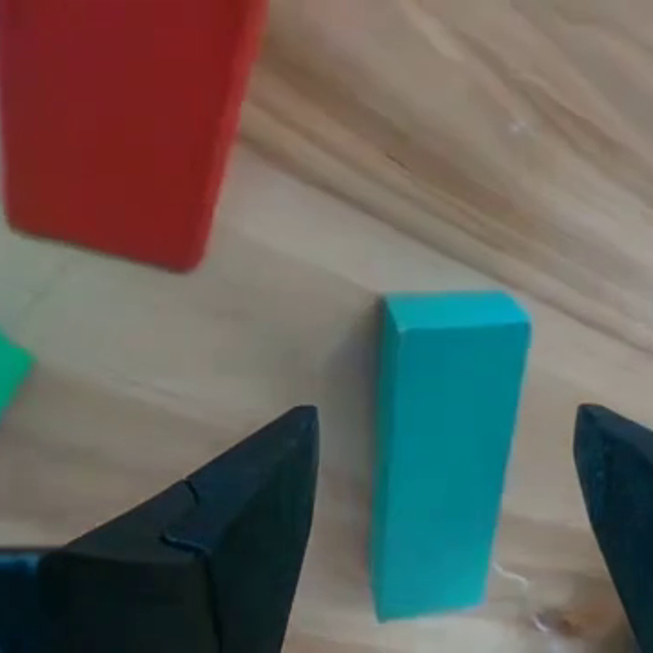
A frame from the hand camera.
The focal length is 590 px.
<question>Is the teal-green block seen at [456, 334] within the 30 millimetres mark from the gripper's fingertips when measured in a straight line?</question>
<answer>yep</answer>
<question>which direction does the red block seen at [122, 71] need to go to line up with the gripper, right or left as seen in the picture?</question>
<answer>right</answer>
<question>When the red block seen at [122, 71] is moved to the teal-green block seen at [456, 334], is the motion up or down in the image?</question>
<answer>down</answer>
